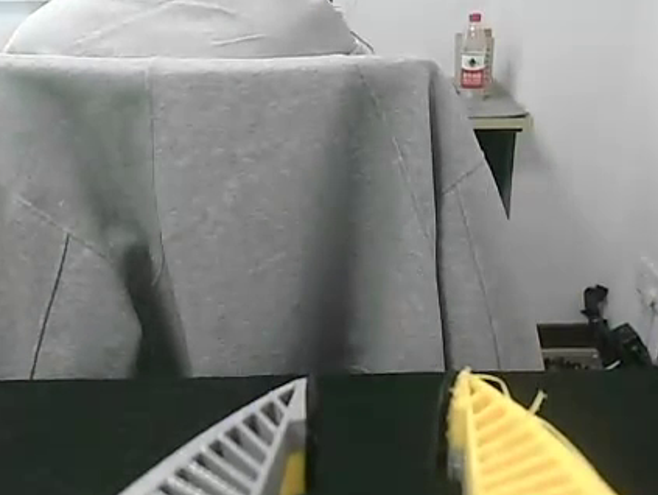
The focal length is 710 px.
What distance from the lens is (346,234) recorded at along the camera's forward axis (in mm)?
612

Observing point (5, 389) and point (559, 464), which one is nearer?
point (559, 464)

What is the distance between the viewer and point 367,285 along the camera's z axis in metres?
0.624

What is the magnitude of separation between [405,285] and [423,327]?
0.040 metres

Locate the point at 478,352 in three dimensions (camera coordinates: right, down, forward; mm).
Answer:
(133, 93, 632)

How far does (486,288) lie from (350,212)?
0.140 m

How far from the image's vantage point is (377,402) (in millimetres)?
506

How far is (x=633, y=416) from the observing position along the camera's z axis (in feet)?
1.595

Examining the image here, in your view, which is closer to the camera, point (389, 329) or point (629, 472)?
point (629, 472)

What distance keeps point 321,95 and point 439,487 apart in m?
0.315

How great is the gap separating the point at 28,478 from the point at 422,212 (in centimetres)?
35.1

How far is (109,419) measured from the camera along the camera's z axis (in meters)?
0.496

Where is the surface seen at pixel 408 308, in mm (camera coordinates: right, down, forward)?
(70, 54, 621)

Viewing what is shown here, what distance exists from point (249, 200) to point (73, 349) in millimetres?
201

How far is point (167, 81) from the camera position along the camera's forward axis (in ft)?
1.865

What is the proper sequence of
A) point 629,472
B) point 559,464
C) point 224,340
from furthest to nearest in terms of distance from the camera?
point 224,340, point 629,472, point 559,464

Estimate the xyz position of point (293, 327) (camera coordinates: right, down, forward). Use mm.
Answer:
(-31, 70, 624)

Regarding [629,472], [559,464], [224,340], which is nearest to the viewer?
[559,464]

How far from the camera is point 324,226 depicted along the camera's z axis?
1.992ft

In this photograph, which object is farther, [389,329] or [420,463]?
[389,329]

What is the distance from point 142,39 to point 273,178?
20.4cm

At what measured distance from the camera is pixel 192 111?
0.565m

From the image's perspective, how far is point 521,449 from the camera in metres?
0.100
